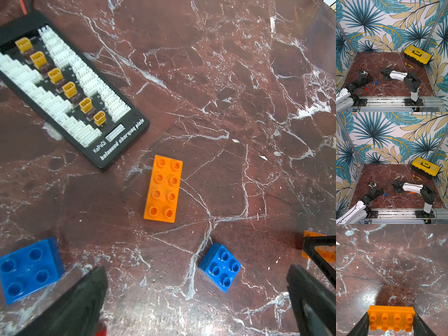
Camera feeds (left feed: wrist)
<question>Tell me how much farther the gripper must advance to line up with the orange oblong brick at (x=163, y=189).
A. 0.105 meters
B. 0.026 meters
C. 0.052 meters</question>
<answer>A</answer>
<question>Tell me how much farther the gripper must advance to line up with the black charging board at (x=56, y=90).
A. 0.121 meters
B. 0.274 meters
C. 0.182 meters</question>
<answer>A</answer>
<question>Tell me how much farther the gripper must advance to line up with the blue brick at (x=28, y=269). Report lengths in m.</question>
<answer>0.029 meters</answer>
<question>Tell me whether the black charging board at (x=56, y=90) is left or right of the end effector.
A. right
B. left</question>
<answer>B</answer>
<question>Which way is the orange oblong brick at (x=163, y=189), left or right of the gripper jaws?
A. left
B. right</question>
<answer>A</answer>
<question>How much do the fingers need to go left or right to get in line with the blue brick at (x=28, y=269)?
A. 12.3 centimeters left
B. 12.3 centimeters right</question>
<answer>A</answer>
